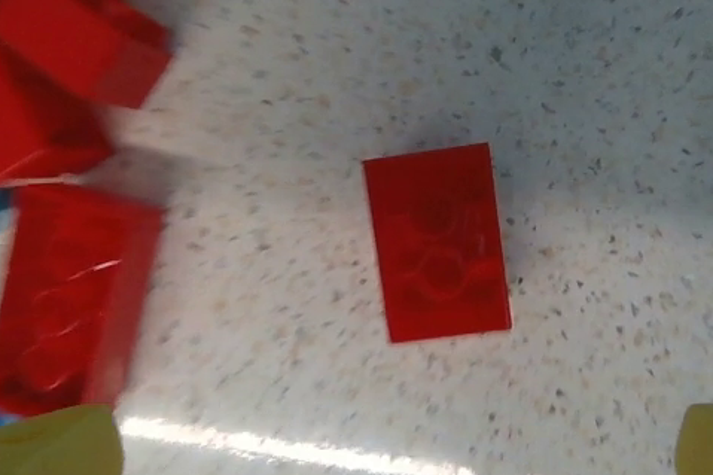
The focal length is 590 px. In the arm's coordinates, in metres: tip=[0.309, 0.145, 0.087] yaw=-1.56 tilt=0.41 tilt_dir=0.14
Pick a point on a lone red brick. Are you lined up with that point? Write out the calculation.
Lone red brick: at (436, 243)
Where the gripper would land: (407, 338)
Offset right in the image: about 0.008 m
Offset up in the image: about 0.025 m
Image right, in the arm's axes = (cos(yaw), sin(yaw)) = (cos(-1.56), sin(-1.56)) = (0.011, -1.000)
Image up, in the arm's axes = (-sin(yaw), cos(yaw)) = (1.000, 0.011)
Move = offset right * image right + offset up * image up = 0.008 * (0.011, -1.000) + 0.025 * (1.000, 0.011) = (0.025, -0.008) m
Goal = tip + move = (0.309, 0.145) + (0.025, -0.008) = (0.334, 0.137) m
Length of the move = sqrt(0.025^2 + (-0.008)^2) = 0.026 m
Lined up (within 0.02 m)? 0.026 >= 0.02, so no
